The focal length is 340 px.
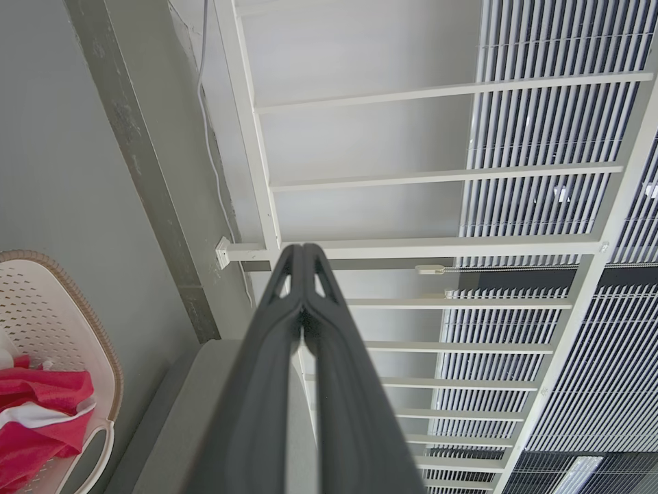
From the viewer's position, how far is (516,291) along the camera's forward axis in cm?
101.8

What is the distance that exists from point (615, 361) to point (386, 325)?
28.78 inches

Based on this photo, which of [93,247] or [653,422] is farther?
[653,422]

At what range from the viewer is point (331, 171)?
1.003 metres

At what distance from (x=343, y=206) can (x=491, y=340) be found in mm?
628

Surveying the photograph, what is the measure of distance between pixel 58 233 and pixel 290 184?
499mm

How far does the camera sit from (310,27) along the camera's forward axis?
81.6cm

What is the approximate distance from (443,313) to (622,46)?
74.7 cm

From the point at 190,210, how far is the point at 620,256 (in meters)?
1.142

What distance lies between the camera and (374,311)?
3.802ft

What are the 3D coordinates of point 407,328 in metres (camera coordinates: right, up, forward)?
(0.264, -0.278, 1.187)

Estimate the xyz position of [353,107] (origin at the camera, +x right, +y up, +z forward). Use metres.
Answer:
(0.065, 0.377, 0.904)

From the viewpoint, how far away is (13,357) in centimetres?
40.3

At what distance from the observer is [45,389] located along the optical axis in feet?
1.127

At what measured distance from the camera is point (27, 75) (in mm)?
431

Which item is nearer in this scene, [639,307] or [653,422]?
[639,307]

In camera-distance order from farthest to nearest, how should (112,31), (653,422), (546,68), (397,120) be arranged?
(653,422), (397,120), (546,68), (112,31)

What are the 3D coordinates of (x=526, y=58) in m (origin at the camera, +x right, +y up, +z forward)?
(0.395, 0.378, 0.693)

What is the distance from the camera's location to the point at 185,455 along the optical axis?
1.808 ft

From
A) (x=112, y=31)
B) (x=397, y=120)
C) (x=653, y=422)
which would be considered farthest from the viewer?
(x=653, y=422)

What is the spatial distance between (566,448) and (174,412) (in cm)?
155.4

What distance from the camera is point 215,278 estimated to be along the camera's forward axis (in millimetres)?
923

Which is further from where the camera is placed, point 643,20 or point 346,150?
point 346,150
